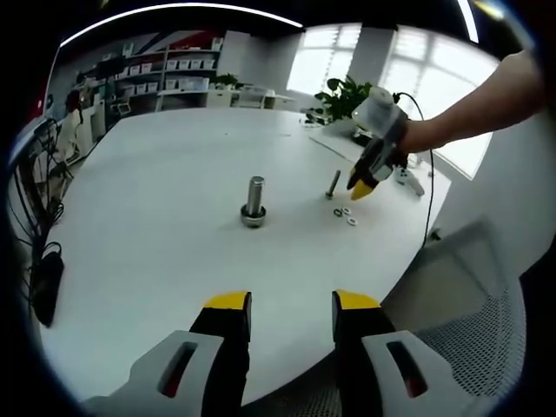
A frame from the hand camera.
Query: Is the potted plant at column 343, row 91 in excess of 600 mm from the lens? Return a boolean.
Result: true
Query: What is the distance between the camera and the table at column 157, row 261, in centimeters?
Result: 17.0 cm from the camera.
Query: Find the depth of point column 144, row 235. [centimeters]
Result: 18.8 cm from the camera.
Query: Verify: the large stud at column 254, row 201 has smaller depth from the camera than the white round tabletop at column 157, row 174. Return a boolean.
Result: true
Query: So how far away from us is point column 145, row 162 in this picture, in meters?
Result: Maybe 0.316 m.
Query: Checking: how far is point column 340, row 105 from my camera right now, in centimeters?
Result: 83.3 cm, roughly.
